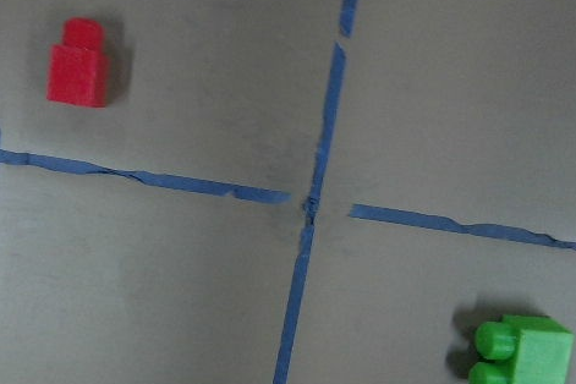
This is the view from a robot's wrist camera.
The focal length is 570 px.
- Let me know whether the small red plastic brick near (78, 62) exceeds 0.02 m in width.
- yes
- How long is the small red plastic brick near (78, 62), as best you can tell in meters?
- about 0.057 m
